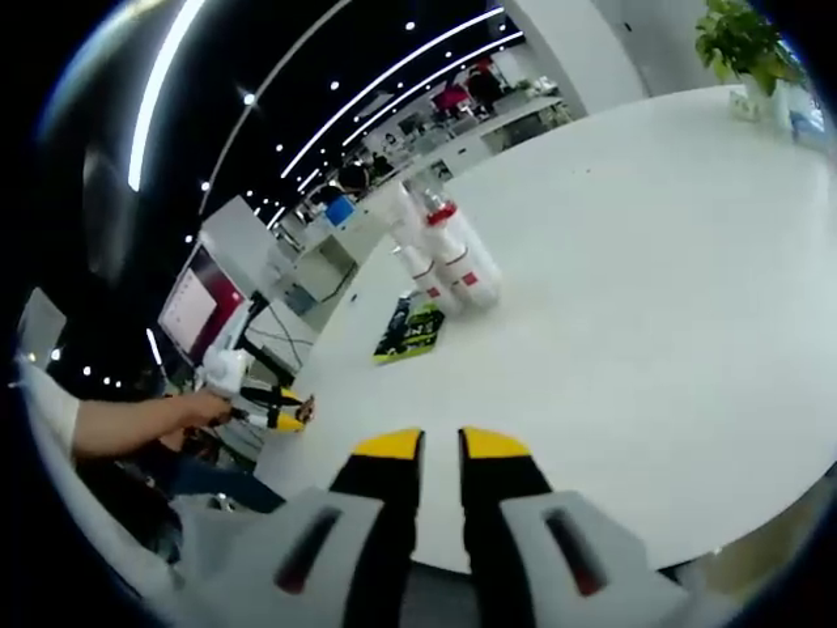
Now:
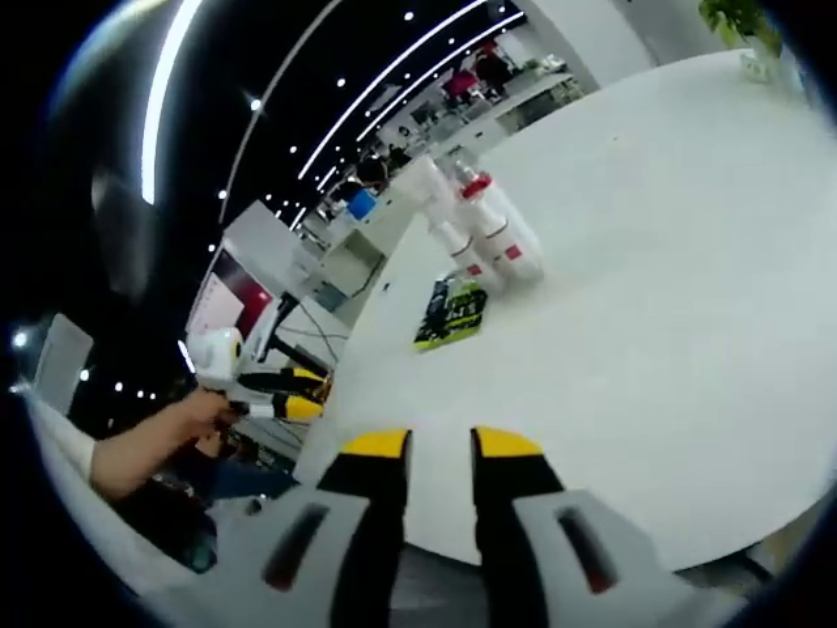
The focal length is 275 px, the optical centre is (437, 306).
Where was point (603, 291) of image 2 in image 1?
[552, 320]
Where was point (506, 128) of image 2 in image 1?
[490, 147]
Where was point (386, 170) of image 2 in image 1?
[367, 178]
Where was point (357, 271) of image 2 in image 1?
[329, 276]
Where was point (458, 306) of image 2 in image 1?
[417, 324]
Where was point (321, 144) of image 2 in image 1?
[307, 145]
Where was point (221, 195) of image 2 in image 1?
[204, 187]
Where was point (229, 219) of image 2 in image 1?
[209, 211]
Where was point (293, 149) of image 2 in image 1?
[279, 147]
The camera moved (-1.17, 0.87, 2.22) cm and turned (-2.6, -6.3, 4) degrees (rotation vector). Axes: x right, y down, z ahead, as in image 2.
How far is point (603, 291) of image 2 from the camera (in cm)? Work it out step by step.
Same point in image 1: (552, 320)
Lens distortion: too large to triangulate
Depth ≈ 22.5 cm
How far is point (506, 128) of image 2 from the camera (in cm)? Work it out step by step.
Same point in image 1: (490, 147)
Lens distortion: too large to triangulate
Depth ≈ 201.1 cm
